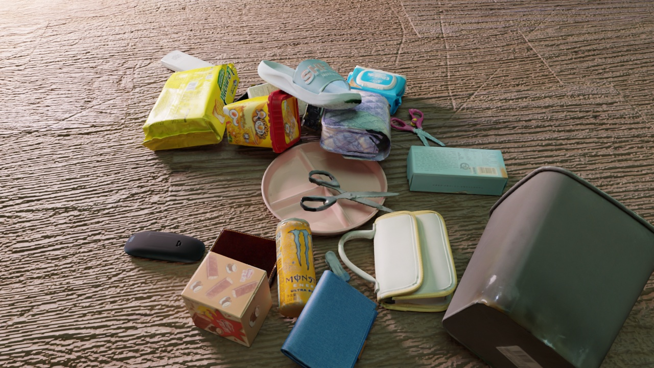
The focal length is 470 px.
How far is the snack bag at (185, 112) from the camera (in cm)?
98.6
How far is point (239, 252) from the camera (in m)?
0.756
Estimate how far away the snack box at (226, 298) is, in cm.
67.1
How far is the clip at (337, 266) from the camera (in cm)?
75.0
